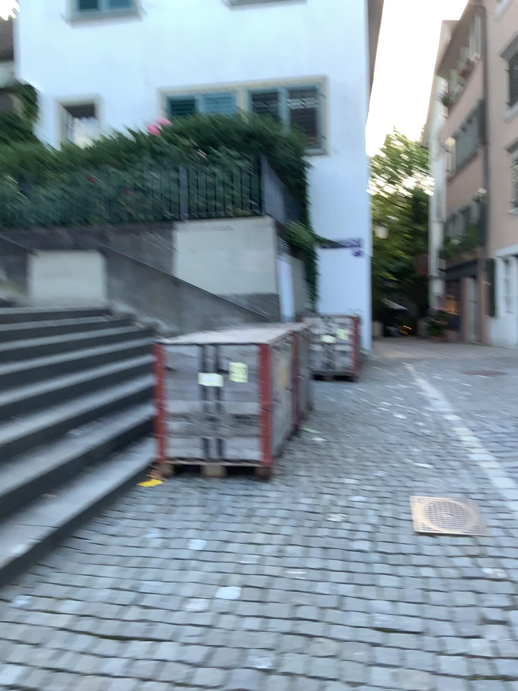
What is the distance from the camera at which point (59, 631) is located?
2148 mm

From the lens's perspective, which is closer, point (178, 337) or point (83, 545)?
point (83, 545)

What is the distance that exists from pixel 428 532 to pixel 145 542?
146cm

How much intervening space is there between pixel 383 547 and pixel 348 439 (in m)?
1.89

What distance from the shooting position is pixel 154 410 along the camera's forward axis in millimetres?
3953

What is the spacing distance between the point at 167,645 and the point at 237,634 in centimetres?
26

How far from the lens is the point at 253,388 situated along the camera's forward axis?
150 inches

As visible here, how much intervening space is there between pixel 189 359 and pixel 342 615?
204 cm

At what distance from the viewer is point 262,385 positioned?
3.80 metres

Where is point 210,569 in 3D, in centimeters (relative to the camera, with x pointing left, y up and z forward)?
(22, -105, 261)

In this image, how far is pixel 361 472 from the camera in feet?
12.9

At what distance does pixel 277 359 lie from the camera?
13.3 ft

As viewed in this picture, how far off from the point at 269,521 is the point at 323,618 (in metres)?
0.94

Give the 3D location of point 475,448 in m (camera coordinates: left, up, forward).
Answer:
(-1.66, -0.84, 4.38)

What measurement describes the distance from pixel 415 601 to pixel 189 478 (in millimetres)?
1905

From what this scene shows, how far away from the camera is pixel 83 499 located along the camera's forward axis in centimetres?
325

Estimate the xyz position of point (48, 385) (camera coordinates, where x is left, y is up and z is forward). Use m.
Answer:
(1.70, -0.39, 4.64)

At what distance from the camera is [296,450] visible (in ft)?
14.6

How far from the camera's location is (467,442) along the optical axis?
14.8 feet
